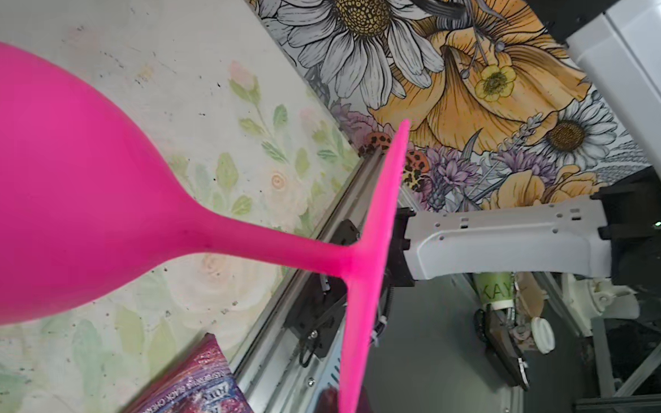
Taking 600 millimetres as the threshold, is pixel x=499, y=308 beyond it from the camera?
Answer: Yes.
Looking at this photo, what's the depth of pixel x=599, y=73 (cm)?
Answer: It's roughly 25.6 centimetres from the lens.
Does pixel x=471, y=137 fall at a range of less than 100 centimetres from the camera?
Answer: Yes.
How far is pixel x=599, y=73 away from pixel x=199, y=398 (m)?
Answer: The distance is about 0.409 metres.
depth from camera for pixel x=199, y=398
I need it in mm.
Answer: 358 millimetres or so.
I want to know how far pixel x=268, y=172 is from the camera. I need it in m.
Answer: Roughly 0.544 metres from the viewpoint.
